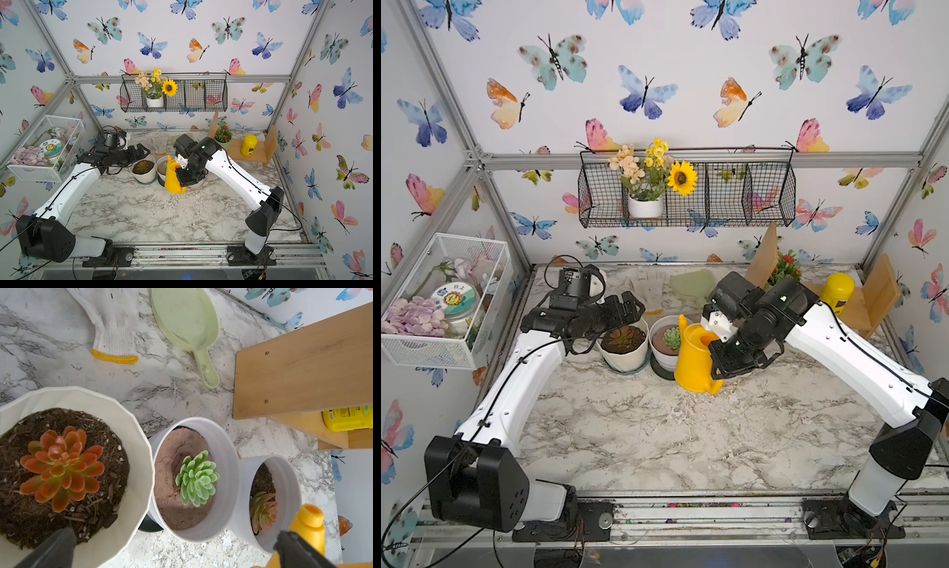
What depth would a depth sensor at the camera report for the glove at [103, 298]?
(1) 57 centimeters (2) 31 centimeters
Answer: (2) 31 centimeters
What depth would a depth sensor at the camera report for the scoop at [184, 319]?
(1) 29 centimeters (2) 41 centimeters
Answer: (2) 41 centimeters
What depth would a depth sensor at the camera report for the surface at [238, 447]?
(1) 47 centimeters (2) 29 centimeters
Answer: (1) 47 centimeters
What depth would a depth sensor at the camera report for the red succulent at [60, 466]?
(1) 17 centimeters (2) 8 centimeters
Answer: (1) 17 centimeters
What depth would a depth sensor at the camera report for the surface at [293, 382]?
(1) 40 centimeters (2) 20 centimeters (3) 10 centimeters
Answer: (1) 40 centimeters
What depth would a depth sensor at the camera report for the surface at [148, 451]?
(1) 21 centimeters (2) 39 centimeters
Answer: (1) 21 centimeters
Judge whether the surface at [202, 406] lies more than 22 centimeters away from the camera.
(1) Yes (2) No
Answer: (1) Yes
